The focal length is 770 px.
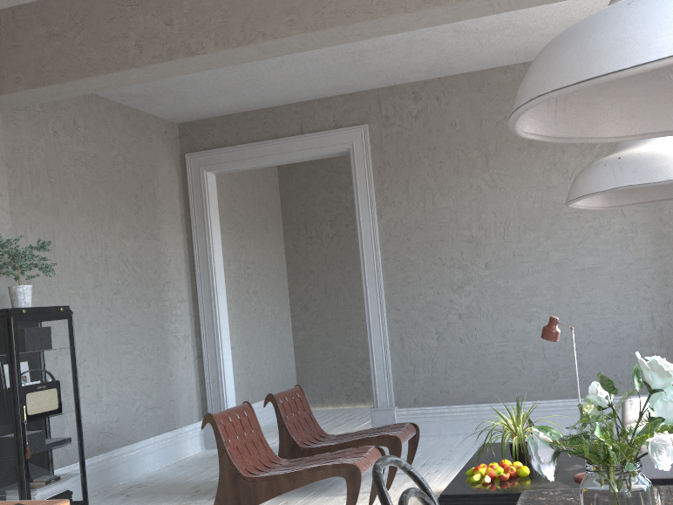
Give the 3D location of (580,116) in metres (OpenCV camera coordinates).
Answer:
(0.30, -0.17, 0.94)

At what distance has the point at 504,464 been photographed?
4.09 m

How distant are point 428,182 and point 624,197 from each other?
535 centimetres

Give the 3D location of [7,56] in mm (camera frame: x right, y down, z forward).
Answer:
(-2007, -1198, 4961)

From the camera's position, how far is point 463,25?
19.1 ft

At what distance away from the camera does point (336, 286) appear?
32.5ft

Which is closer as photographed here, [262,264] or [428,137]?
[428,137]

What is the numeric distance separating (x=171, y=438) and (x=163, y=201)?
226 centimetres

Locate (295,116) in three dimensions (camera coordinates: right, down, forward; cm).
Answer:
(-40, -132, 761)

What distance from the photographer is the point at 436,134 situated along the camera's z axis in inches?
280

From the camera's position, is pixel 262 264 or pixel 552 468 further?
pixel 262 264

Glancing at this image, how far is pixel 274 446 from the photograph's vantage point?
7510 millimetres

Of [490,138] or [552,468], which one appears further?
[490,138]

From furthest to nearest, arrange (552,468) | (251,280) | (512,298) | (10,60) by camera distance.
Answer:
(251,280) > (512,298) > (10,60) > (552,468)

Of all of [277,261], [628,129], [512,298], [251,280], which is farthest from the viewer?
[277,261]

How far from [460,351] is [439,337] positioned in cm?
23

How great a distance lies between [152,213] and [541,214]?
362cm

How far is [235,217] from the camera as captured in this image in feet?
29.6

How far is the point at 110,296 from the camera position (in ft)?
22.1

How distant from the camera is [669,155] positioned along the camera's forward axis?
4.80 ft

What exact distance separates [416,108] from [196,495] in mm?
3878

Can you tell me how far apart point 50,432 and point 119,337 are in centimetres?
182

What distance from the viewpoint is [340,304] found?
9.88 m
